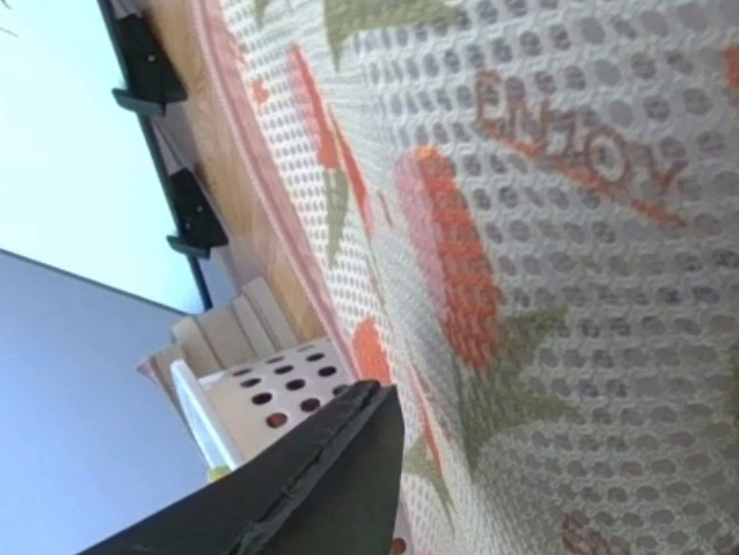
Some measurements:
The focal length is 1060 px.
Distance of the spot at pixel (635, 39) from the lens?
8.3 centimetres.

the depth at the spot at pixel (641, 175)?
9.0 centimetres.

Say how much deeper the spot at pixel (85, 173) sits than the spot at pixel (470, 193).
63.4 centimetres.

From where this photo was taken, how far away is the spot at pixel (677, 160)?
8.6 centimetres.

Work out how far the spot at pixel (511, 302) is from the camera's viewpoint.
11.0 centimetres.

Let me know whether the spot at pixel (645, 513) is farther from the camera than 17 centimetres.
No.

